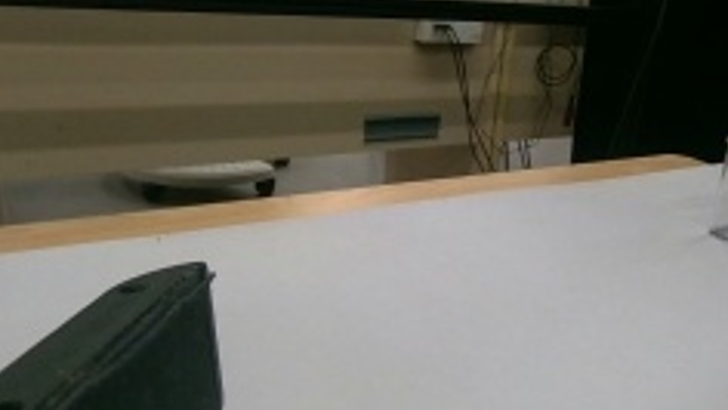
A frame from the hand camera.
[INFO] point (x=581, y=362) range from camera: 31.1 cm.
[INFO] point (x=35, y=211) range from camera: 204.8 cm.
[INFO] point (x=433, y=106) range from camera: 171.2 cm.
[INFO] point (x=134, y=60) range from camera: 140.5 cm.
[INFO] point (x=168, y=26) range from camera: 140.4 cm.
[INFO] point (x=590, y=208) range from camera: 51.9 cm.
